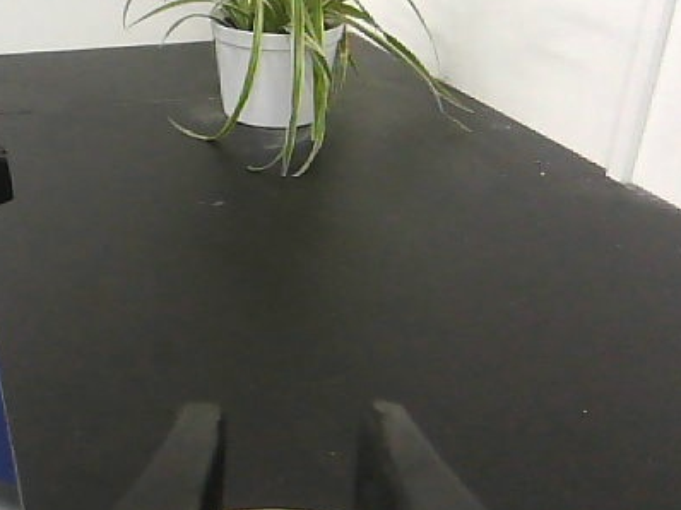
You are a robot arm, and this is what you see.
camera depth of the white pot at pixel [269, 55] - 104.9 cm.
camera depth of the surface at [177, 505] - 9.0 cm.
camera depth of the surface at [67, 449] - 55.6 cm.
camera depth of the surface at [515, 33] - 118.4 cm.
camera depth of the surface at [127, 55] - 136.2 cm.
camera depth of the surface at [486, 486] - 56.2 cm.
the surface at [77, 177] depth estimate - 94.0 cm.
